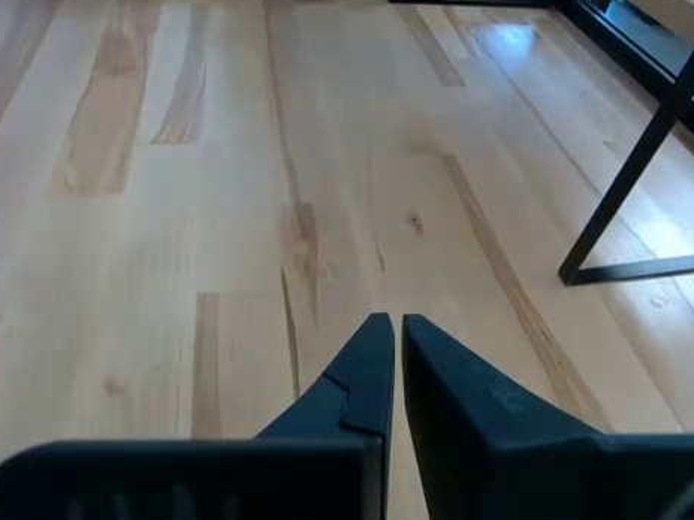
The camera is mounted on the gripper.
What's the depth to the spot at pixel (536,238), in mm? 300 mm
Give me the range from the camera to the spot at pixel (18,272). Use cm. 24.8 cm
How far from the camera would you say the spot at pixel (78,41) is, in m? 0.410 m
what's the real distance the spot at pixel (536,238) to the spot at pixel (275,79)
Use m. 0.240 m
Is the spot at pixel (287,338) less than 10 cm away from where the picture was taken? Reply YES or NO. NO
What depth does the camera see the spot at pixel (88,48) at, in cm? 40.4 cm
